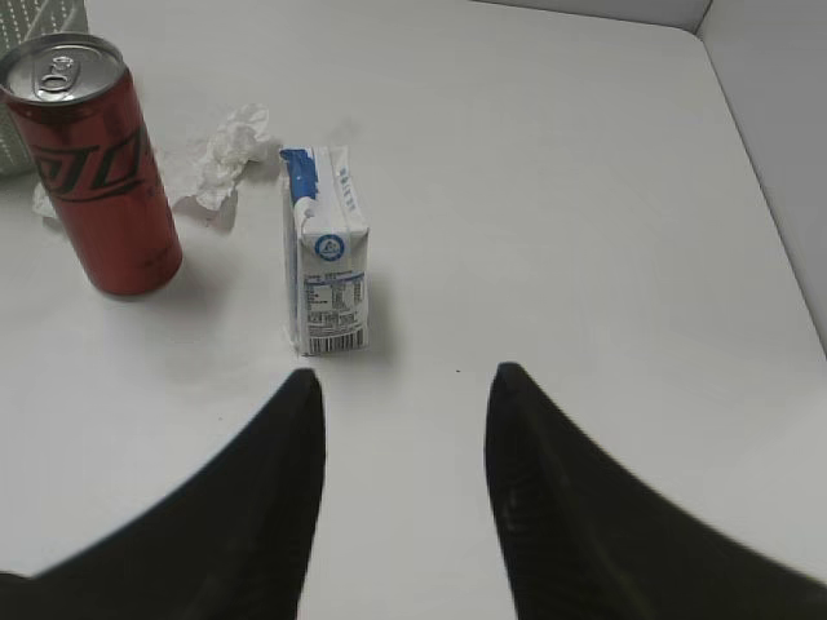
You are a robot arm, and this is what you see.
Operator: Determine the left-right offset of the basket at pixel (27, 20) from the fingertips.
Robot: 249 mm to the left
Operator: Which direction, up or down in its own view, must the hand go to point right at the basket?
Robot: up
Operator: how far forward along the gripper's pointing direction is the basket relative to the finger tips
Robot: 370 mm
